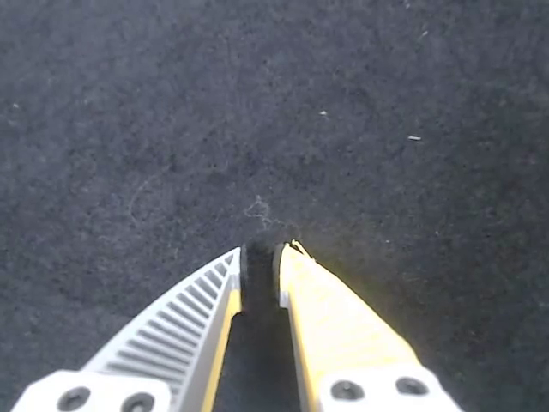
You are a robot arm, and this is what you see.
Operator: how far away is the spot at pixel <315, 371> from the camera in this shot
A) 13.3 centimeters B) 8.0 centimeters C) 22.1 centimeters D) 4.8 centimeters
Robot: B) 8.0 centimeters
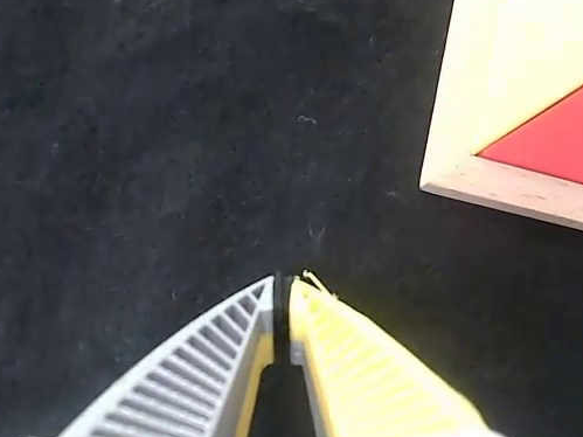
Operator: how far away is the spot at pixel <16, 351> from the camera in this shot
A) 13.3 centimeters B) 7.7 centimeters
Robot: A) 13.3 centimeters
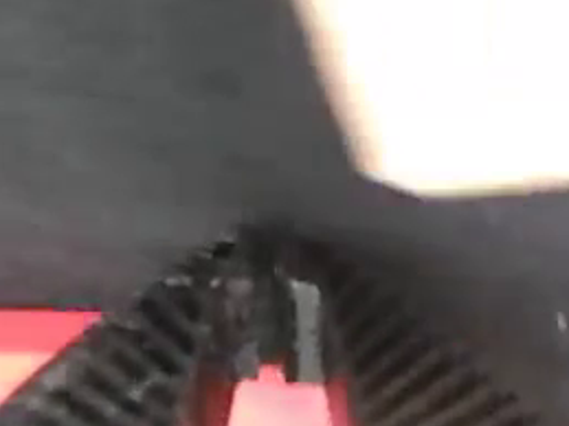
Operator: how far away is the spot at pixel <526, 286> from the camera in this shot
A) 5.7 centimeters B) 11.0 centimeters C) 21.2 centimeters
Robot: B) 11.0 centimeters
